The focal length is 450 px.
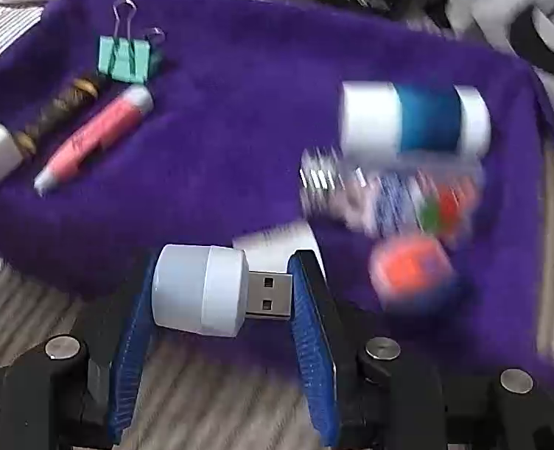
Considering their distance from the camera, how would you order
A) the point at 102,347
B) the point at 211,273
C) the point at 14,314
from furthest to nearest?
1. the point at 14,314
2. the point at 211,273
3. the point at 102,347

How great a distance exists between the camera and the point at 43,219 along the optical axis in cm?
21.5

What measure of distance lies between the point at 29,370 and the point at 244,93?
22.5 cm

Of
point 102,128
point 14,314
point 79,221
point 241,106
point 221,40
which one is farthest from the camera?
point 221,40

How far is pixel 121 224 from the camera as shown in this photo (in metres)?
0.215

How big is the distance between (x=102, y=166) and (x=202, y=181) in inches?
2.34

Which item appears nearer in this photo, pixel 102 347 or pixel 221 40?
pixel 102 347

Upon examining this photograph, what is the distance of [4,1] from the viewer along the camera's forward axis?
35.3 cm

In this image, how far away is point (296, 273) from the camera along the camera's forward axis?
0.115m

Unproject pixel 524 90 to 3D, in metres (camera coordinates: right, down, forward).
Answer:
(0.141, -0.069, 0.220)

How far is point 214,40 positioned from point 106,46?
0.246 ft

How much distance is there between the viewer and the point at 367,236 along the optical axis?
0.207 meters

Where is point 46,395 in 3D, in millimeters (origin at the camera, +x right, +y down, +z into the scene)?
(-37, 30, 65)

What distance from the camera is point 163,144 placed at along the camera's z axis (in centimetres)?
24.4

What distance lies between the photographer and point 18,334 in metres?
0.185

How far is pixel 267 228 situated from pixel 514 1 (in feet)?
0.646

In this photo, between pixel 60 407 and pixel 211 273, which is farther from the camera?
pixel 211 273

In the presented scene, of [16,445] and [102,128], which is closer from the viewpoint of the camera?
[16,445]

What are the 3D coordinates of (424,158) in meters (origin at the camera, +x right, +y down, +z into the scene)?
(0.065, -0.027, 0.189)

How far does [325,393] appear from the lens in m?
0.080

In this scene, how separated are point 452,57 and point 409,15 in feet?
0.348

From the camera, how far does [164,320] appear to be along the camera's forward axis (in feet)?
0.358

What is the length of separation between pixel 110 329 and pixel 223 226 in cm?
13.1
